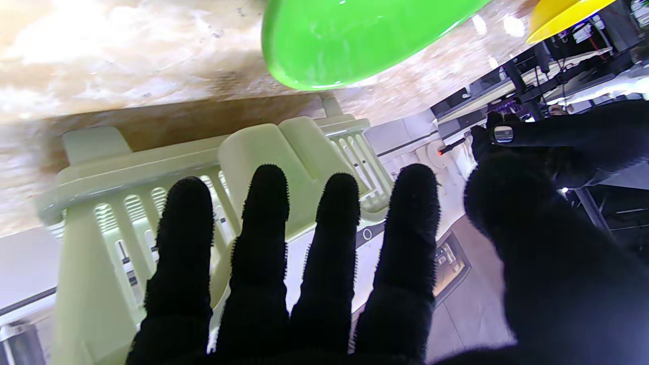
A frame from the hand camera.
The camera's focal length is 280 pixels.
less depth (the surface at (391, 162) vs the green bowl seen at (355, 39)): green bowl seen at (355, 39)
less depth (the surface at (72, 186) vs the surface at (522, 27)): surface at (72, 186)
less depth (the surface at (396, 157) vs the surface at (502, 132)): surface at (502, 132)
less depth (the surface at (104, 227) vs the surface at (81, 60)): surface at (81, 60)
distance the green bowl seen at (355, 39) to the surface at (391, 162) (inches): 28
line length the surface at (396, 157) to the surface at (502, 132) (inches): 26
